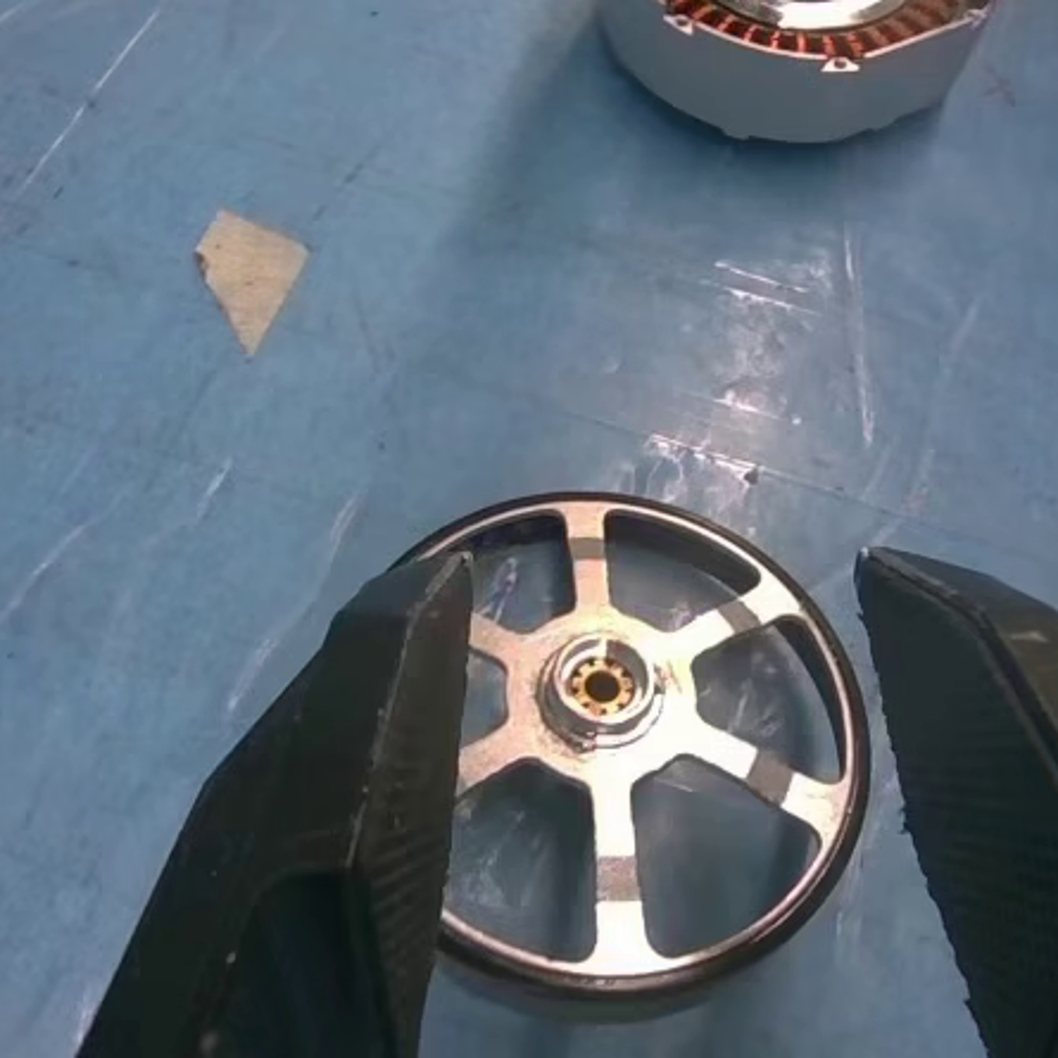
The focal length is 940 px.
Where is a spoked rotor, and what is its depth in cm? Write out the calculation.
Pixel: (628, 769)
Edges: (616, 494), (670, 988)
Apparent size = √((670 - 616)² + (988 - 494)²) = 497 px
Real size ≈ 7.9 cm
Depth = focal length × real size / apparent size = 940 × 7.9 / 497 = 14.9 cm
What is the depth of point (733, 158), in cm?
21.7
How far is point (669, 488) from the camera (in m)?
0.18
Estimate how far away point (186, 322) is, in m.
0.20
